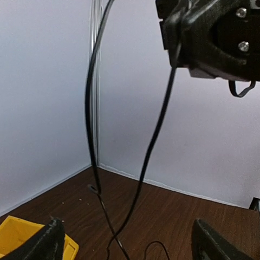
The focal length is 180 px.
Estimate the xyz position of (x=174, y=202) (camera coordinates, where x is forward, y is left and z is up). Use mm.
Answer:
(557, -147, -239)

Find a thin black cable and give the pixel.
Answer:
(157,136)

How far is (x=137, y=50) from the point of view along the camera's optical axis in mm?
646

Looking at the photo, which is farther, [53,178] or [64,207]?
[53,178]

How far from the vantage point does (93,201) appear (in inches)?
21.73

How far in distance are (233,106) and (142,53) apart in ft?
1.22

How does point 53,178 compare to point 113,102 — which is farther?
point 113,102

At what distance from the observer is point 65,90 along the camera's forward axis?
25.38 inches

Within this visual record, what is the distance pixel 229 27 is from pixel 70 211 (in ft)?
1.84

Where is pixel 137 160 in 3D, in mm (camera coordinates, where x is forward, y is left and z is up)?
(747, -33, -126)

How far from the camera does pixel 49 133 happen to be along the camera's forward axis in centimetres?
61.1

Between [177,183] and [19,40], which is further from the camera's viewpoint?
[177,183]

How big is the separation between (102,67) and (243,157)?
25.64 inches

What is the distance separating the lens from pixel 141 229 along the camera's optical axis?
1.448 feet

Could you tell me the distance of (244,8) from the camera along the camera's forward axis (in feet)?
0.26

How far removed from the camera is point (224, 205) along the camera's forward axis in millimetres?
525

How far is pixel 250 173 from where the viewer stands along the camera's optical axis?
53.2 cm

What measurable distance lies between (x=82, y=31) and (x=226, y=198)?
34.07 inches
